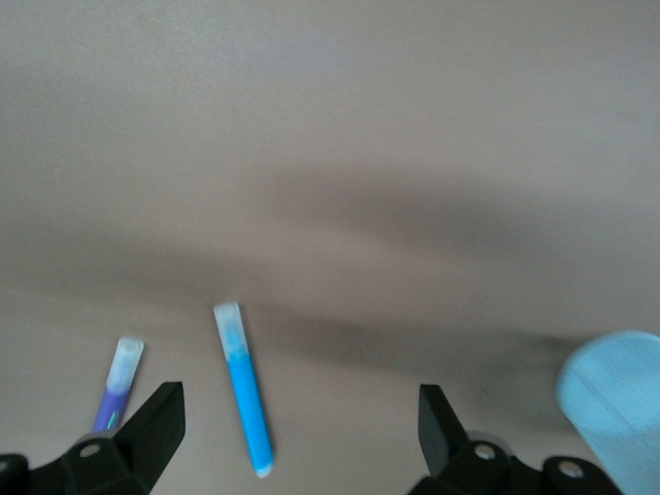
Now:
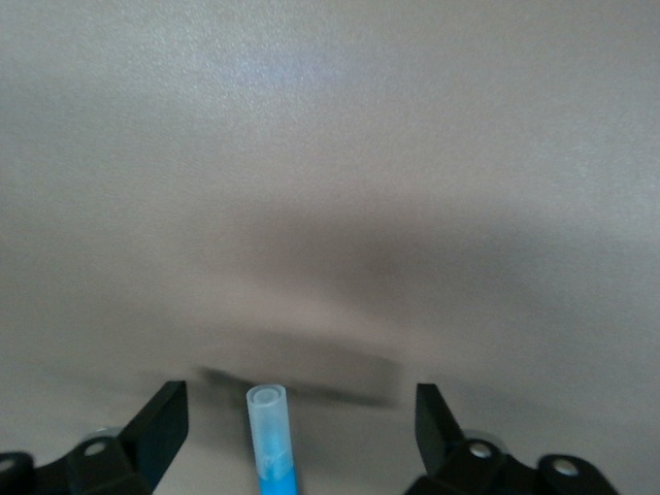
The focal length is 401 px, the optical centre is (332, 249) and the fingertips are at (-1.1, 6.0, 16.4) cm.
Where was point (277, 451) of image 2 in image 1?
[236, 343]
